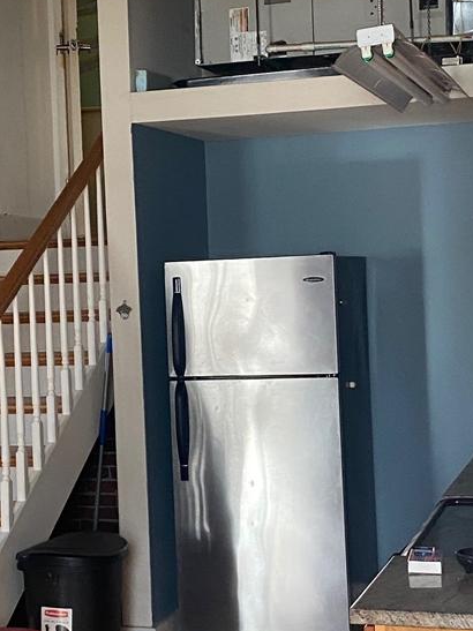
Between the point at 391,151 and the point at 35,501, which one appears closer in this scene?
the point at 35,501

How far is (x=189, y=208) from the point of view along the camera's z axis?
5.77 meters

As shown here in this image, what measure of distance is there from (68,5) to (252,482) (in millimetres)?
2962

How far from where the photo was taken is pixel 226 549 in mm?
5242

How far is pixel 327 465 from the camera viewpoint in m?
5.10

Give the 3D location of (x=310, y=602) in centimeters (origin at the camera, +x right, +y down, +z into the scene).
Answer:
(31, 120, 512)

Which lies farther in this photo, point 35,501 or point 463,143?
point 463,143

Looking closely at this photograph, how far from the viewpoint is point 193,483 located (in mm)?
5283

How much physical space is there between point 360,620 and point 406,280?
11.6 feet

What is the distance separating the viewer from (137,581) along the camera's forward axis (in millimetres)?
5184

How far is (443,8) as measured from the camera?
5189mm

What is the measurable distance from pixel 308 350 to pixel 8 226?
191cm

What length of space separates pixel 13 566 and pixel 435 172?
8.60ft

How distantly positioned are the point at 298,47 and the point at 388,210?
6.13 feet

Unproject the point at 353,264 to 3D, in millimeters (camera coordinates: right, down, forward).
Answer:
(527, -229, 5473)

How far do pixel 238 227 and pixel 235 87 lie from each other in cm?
104

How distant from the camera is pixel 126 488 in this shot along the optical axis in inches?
204

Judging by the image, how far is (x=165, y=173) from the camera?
18.0 ft

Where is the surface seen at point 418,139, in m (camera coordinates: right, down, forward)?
(0.84, -0.82, 5.64)

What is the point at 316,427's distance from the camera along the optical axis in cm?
511
